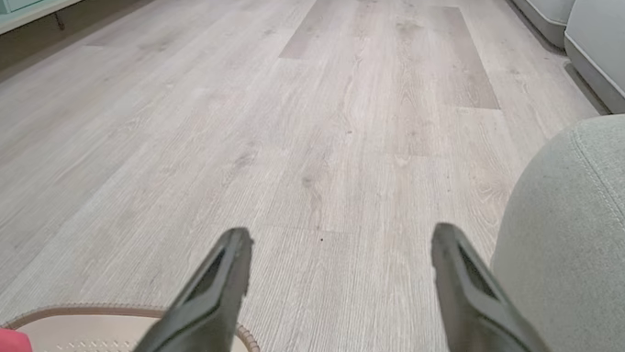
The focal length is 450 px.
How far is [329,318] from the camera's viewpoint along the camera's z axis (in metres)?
0.70

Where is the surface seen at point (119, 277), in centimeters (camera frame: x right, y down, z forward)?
(-32.0, 17.0, 78.8)

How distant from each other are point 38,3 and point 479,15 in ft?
6.17

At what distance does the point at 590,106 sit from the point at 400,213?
832 mm

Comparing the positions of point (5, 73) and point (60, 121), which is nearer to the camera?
point (60, 121)

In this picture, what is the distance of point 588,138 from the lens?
1.507ft

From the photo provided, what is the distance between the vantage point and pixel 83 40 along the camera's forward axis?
187.0cm

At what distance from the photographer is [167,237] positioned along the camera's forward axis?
0.87 m

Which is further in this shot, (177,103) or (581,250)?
(177,103)

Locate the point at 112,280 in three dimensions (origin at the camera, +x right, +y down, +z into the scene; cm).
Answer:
(-32.9, 17.4, 78.1)

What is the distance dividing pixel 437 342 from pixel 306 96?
0.91 m

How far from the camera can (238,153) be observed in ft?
3.68

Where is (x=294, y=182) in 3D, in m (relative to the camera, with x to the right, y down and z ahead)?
(-0.039, 0.016, 1.013)

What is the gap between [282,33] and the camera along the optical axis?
6.403 feet

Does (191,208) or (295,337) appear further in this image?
(191,208)

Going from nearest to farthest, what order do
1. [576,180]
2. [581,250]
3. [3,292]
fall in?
1. [581,250]
2. [576,180]
3. [3,292]

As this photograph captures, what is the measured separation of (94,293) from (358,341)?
430 millimetres

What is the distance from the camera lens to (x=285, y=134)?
3.947 feet

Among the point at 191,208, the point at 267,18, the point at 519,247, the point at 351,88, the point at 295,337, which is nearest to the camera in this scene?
the point at 519,247

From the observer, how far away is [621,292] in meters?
0.32

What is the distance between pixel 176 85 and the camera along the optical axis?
1482 millimetres

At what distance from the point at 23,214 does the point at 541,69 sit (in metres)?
1.60

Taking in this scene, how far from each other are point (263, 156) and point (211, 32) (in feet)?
3.53
